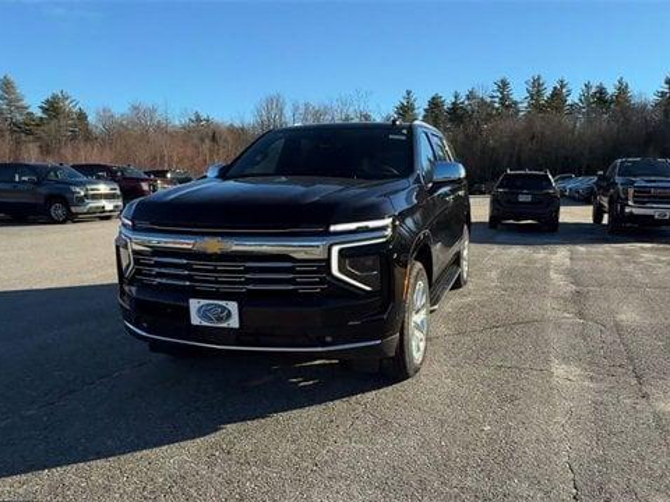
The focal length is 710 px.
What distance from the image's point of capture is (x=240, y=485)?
360cm

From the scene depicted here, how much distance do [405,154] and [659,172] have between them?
1407cm

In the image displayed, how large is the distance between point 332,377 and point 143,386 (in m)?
1.40

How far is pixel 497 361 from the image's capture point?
5.86 m

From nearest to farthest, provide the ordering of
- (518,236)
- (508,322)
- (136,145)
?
1. (508,322)
2. (518,236)
3. (136,145)

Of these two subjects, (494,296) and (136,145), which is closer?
(494,296)

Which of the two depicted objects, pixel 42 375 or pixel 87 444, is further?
pixel 42 375

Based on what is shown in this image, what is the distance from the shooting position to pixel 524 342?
650 centimetres

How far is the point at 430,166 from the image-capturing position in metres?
6.42

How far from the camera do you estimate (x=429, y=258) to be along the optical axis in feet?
18.8

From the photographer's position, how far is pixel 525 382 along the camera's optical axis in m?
5.33

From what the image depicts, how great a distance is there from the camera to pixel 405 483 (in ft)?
12.1

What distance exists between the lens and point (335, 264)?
435 cm

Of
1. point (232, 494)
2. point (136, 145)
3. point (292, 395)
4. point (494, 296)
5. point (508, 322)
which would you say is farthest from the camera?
point (136, 145)

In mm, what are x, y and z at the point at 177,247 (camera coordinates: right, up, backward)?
(-1010, 23, -4497)

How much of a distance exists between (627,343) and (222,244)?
403cm

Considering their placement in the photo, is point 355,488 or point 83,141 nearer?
point 355,488

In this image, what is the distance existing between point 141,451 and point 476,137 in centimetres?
7810

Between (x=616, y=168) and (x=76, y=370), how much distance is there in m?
16.7

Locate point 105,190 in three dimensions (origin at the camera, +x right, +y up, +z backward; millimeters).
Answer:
(-7203, 1907, -21802)

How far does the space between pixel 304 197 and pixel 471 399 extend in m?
1.80

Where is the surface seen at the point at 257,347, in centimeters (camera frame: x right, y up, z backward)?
(-49, -61, -443)

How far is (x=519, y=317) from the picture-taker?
24.8 ft
